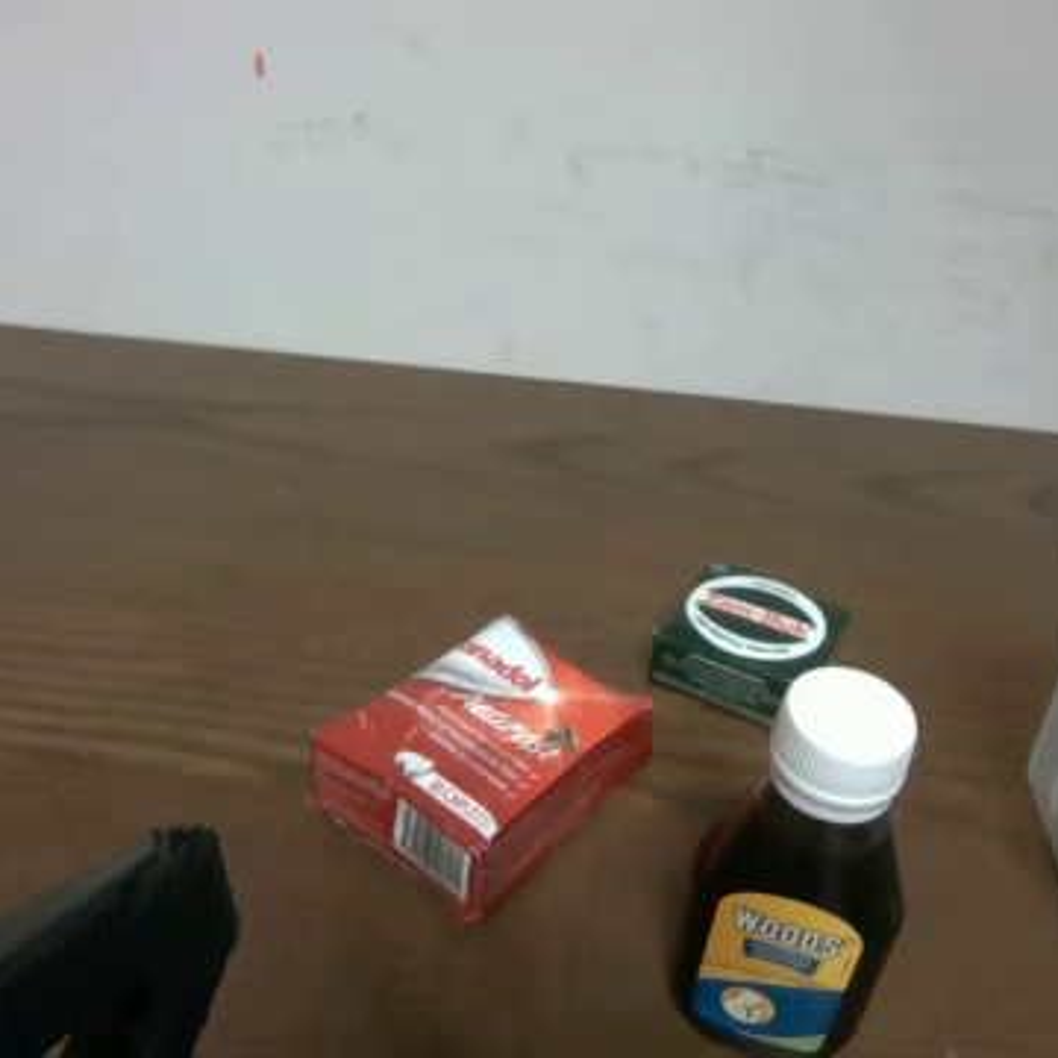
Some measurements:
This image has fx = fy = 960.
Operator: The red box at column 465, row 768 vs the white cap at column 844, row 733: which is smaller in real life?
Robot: the white cap
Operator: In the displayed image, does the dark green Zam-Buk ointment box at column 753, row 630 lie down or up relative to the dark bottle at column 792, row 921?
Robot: up
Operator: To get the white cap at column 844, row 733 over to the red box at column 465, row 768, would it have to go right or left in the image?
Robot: left
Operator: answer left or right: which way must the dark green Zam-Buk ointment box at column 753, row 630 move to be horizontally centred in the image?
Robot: left
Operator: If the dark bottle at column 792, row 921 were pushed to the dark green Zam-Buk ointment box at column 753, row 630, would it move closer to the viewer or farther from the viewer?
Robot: farther
